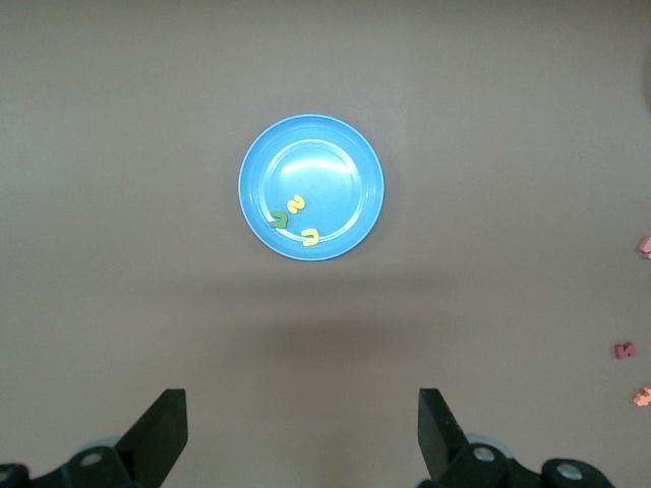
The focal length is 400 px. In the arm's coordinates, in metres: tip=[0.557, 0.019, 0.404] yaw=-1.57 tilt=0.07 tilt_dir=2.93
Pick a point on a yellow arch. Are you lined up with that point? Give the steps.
Yellow arch: pixel (310, 237)
Going straight down, the gripper lands at: (325, 248)
Error right in the image: about -0.021 m
Error up in the image: about 0.015 m
Image right, in the arm's axes = (cos(yaw), sin(yaw)) = (cos(-1.57), sin(-1.57)) = (0.001, -1.000)
Image up, in the arm's axes = (-sin(yaw), cos(yaw)) = (1.000, 0.001)
Move = error right * image right + error up * image up = -0.021 * (0.001, -1.000) + 0.015 * (1.000, 0.001) = (0.015, 0.021) m
Target = tip + move = (0.557, 0.019) + (0.015, 0.021) = (0.572, 0.040) m
Distance to move = sqrt(0.015^2 + 0.021^2) = 0.026 m
Lined up (within 0.02 m)? 0.026 >= 0.02, so no
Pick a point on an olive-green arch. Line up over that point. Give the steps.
Olive-green arch: pixel (278, 219)
Going straight down, the gripper lands at: (325, 248)
Error right in the image: about -0.066 m
Error up in the image: about 0.041 m
Image right, in the arm's axes = (cos(yaw), sin(yaw)) = (cos(-1.57), sin(-1.57)) = (0.001, -1.000)
Image up, in the arm's axes = (-sin(yaw), cos(yaw)) = (1.000, 0.001)
Move = error right * image right + error up * image up = -0.066 * (0.001, -1.000) + 0.041 * (1.000, 0.001) = (0.041, 0.066) m
Target = tip + move = (0.557, 0.019) + (0.041, 0.066) = (0.598, 0.085) m
Distance to move = sqrt(0.041^2 + 0.066^2) = 0.078 m
Lined up to begin with (within 0.02 m)? 0.078 >= 0.02, so no
